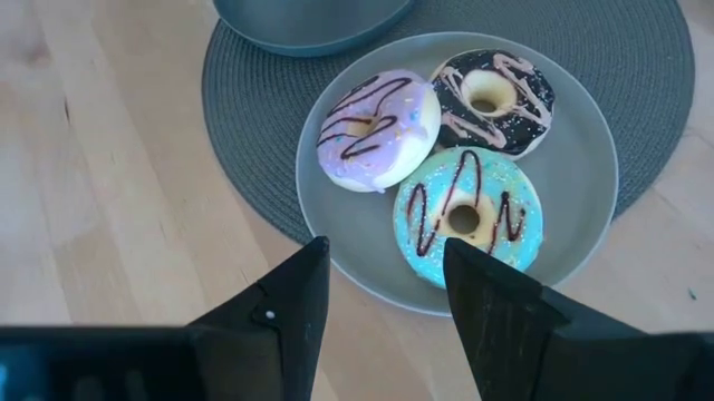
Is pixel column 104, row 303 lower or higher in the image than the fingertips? Pixel column 104, row 303 is lower in the image.
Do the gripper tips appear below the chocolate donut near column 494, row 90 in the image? Yes.
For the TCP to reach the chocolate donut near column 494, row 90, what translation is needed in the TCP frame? It's 7.8 cm right, 4.0 cm up and 14.8 cm forward.
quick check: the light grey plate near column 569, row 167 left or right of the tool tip For the light grey plate near column 569, row 167, it's right.
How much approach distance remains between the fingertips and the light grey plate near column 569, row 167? 12.6 cm along the approach axis.
